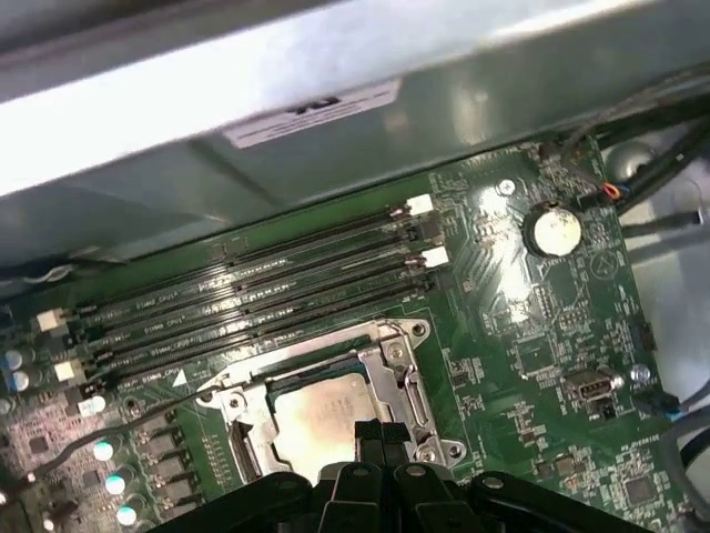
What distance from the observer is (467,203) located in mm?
188

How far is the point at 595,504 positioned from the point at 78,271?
249 mm

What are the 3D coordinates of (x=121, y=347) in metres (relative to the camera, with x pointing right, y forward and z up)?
(-0.099, 0.185, -0.032)

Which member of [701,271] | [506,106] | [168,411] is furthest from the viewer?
[701,271]

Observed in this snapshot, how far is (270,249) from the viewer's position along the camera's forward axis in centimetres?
18.5

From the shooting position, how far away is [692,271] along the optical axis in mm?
208

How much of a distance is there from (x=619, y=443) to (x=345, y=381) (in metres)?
0.129

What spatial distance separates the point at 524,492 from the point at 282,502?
0.057 m

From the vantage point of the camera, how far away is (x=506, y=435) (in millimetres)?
194

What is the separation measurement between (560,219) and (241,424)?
0.161 m

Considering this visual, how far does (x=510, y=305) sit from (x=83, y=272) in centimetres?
18.2

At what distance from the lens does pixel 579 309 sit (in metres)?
0.192

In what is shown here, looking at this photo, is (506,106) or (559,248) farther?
(559,248)

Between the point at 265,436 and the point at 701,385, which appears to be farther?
the point at 701,385

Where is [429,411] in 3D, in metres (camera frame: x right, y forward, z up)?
(0.032, 0.187, -0.059)

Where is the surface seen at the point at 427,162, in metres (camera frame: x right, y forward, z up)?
(0.030, 0.178, 0.044)

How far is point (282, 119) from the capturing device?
7.3 centimetres

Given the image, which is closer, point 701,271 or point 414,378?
point 414,378

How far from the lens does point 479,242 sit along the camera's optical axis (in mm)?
189

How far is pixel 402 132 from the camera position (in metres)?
0.109

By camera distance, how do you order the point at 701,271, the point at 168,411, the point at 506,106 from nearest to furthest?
the point at 506,106 → the point at 168,411 → the point at 701,271

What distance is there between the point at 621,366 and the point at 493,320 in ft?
0.207

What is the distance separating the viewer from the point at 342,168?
13.5cm
